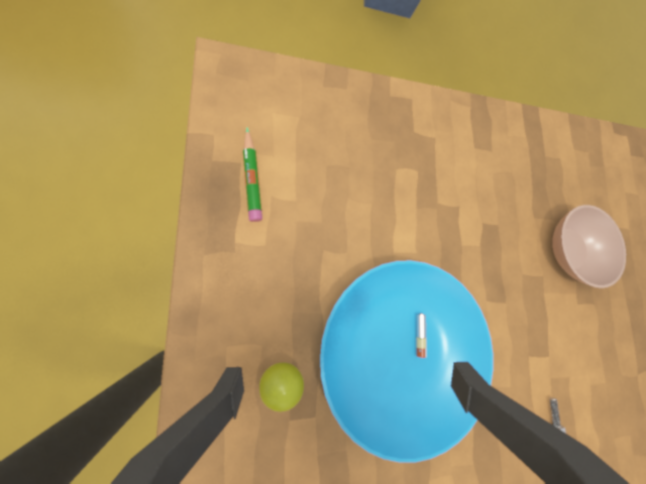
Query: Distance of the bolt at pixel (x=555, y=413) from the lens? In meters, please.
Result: Approx. 0.342 m.
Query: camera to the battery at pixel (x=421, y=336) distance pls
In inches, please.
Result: Approx. 12.3 in.
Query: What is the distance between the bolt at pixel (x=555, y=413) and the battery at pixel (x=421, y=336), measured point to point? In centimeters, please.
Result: Approx. 19.7 cm.
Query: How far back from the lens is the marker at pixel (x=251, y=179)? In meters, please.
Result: Approx. 0.294 m.
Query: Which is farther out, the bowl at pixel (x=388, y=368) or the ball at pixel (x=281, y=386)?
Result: The bowl.
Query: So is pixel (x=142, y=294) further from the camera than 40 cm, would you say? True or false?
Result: True.
